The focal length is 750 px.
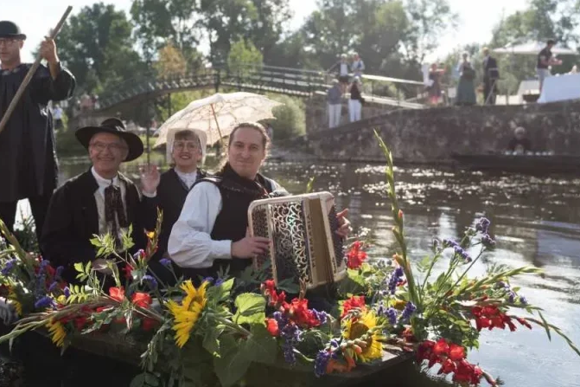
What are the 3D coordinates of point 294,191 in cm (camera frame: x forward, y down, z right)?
(1627, -4, 9)

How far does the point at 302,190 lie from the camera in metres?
16.8

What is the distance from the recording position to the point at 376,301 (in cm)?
452

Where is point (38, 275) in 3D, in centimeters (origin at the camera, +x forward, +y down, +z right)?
(504, 55, -170)

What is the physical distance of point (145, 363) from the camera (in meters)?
3.92

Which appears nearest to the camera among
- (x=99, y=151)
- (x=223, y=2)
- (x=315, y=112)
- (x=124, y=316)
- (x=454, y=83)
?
(x=124, y=316)

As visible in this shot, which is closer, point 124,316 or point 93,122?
point 124,316

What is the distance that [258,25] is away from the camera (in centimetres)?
7278

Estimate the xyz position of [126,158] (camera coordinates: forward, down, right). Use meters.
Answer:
(5.87, -0.28, -1.29)

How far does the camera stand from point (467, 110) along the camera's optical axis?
25.0 m

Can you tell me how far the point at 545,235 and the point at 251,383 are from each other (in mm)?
7838

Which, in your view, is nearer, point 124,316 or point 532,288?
point 124,316

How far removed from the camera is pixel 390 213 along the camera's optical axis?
43.5 ft

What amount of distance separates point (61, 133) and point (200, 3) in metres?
30.5

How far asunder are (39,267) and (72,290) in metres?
1.02

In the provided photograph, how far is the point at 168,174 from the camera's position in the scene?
591cm

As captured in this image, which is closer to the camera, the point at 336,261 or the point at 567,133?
the point at 336,261

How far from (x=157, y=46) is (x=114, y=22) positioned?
489 cm

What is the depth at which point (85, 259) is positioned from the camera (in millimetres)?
5364

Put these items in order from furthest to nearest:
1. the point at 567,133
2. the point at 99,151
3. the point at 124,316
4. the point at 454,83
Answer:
the point at 454,83, the point at 567,133, the point at 99,151, the point at 124,316

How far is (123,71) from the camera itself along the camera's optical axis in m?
66.4

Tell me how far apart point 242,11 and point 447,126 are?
1879 inches

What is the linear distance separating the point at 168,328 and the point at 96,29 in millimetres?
74151
